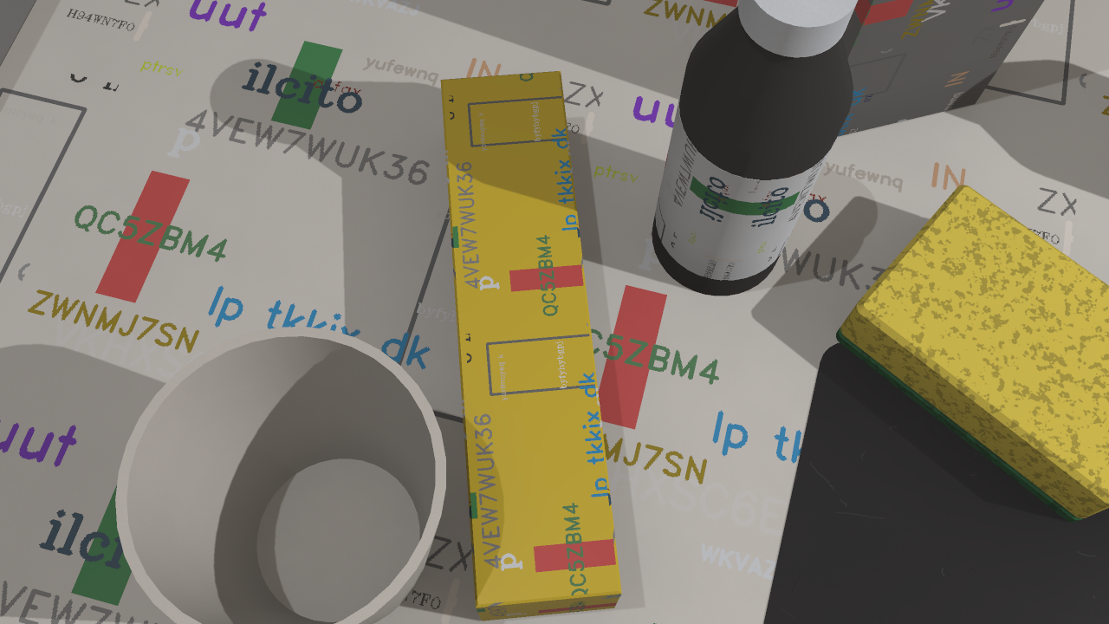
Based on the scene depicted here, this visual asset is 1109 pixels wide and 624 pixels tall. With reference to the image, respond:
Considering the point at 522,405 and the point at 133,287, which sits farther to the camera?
the point at 133,287

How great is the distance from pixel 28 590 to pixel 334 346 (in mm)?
157

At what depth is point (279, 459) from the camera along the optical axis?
365mm

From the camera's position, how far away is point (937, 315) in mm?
374

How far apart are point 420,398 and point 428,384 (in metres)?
0.10

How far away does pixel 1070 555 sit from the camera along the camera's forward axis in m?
0.38

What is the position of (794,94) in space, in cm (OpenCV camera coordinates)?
(6.7, -6.1, 29.9)

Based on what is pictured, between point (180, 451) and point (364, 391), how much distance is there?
5.6 centimetres

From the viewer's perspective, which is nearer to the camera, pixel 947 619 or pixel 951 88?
pixel 947 619

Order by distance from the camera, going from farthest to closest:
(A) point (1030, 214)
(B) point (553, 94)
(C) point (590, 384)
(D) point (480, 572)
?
(A) point (1030, 214)
(B) point (553, 94)
(C) point (590, 384)
(D) point (480, 572)

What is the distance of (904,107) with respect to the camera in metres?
0.43

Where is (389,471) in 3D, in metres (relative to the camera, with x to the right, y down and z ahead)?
(-0.058, 0.057, 0.378)

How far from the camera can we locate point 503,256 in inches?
14.72

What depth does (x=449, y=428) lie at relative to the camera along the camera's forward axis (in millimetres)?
390

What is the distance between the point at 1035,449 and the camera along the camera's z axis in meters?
0.36

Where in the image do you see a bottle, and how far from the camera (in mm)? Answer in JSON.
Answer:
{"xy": [750, 139], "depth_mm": 311}

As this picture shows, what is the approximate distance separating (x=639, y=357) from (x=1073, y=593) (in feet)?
0.56

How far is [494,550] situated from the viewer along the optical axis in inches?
13.19
